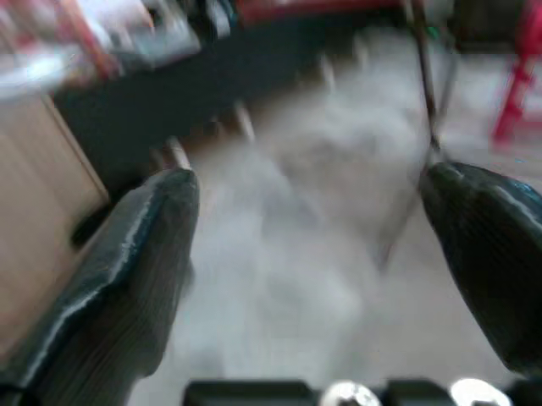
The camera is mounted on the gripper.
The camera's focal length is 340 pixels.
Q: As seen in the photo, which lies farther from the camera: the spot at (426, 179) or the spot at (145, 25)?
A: the spot at (145, 25)
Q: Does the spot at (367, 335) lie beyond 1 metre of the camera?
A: no
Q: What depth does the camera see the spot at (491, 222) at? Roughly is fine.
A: 0.07 metres
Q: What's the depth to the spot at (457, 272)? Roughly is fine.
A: 0.08 metres
